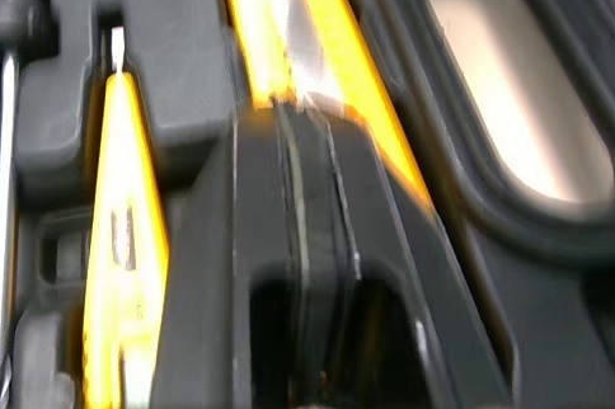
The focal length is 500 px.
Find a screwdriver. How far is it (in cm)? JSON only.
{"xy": [126, 282], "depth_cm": 8.4}
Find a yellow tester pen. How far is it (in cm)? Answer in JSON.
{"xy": [304, 47], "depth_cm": 10.6}
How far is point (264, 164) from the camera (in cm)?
6.6
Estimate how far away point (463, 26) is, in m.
0.118
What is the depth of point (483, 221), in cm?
8.6
